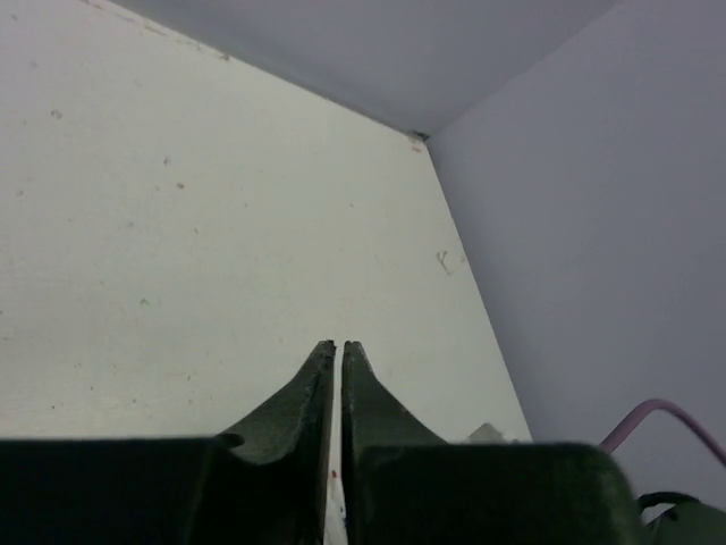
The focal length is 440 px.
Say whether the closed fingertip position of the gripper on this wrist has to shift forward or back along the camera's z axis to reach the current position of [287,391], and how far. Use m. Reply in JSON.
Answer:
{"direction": "back", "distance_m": 0.049}

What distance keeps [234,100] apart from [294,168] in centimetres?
10.3

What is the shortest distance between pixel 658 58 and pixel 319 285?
62.5 centimetres

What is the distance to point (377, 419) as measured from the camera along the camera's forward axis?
0.08 m

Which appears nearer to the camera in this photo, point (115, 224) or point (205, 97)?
point (115, 224)

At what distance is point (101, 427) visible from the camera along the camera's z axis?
0.964ft

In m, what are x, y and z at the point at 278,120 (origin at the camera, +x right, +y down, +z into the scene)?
(-0.117, -0.198, 0.565)

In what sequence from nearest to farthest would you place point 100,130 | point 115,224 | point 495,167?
point 115,224
point 100,130
point 495,167

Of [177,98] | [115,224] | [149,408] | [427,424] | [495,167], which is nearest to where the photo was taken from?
[149,408]

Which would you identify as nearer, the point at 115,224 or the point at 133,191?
the point at 115,224

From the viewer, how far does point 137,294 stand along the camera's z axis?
347 millimetres

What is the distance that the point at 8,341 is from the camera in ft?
0.91

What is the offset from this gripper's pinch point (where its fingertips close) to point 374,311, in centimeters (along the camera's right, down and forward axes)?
(1.4, 2.0, 40.6)

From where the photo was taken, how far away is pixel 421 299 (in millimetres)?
643

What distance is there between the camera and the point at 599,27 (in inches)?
28.36

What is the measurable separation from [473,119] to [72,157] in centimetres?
70.7

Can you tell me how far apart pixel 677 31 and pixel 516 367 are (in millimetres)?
577

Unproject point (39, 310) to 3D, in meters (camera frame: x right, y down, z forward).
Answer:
(-0.223, 0.023, 0.294)

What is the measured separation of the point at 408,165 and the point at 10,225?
597 mm

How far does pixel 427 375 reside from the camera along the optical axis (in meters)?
0.58

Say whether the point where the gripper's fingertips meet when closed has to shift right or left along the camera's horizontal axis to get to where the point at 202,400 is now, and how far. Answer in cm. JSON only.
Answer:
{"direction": "left", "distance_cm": 12.6}

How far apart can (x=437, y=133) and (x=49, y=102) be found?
0.70m

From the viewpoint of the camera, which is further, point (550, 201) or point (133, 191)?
point (550, 201)

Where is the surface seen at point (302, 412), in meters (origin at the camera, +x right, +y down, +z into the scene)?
(-0.013, 0.027, 0.087)

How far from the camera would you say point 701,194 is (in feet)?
2.06

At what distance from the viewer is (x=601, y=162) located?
712 mm

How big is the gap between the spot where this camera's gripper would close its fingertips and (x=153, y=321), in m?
0.26
